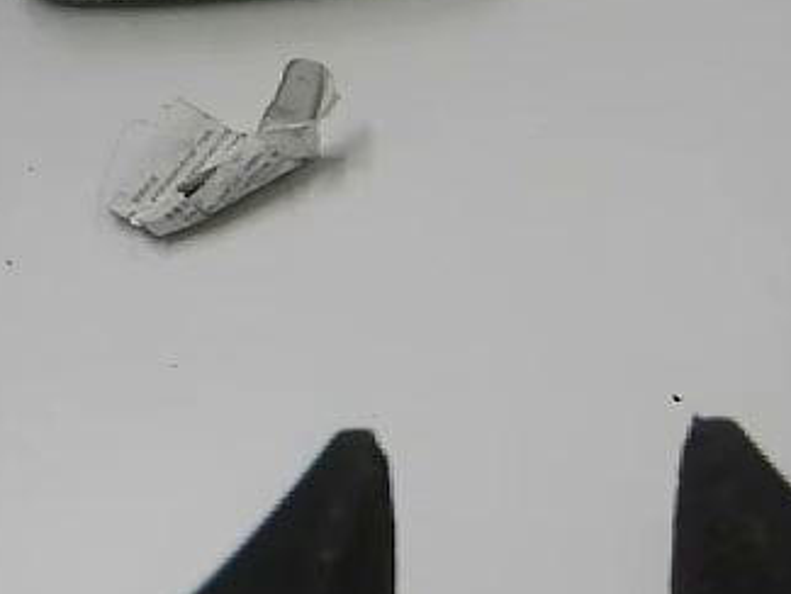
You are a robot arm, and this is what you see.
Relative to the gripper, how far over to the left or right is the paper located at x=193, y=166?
Left: 0.120 metres.

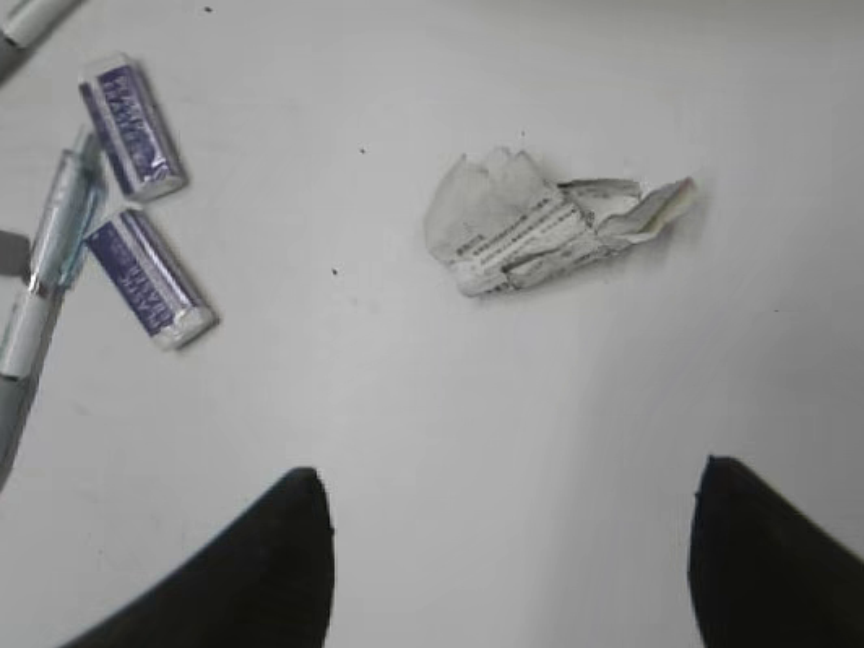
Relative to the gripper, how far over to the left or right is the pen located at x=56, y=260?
Left: 0.163 metres.

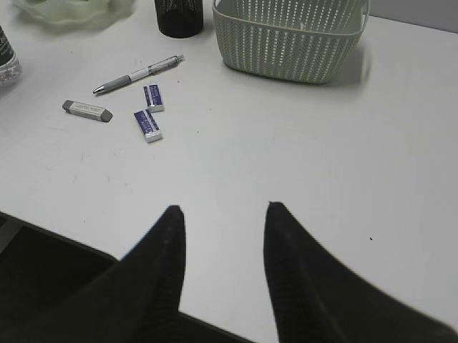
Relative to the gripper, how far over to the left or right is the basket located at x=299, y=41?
Right: 0.100 metres.

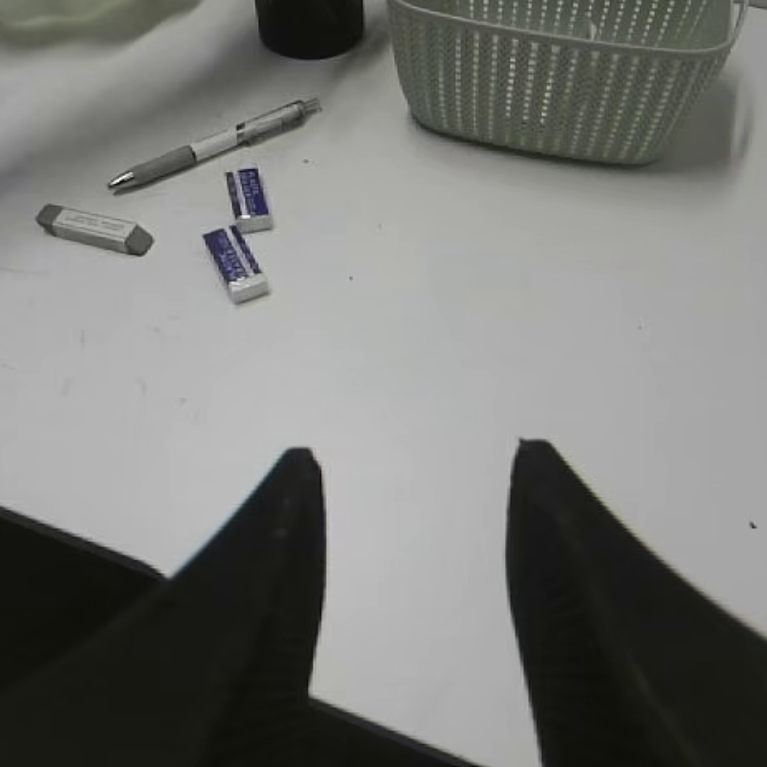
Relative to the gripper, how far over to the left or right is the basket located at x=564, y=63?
Right: 0.087 metres.

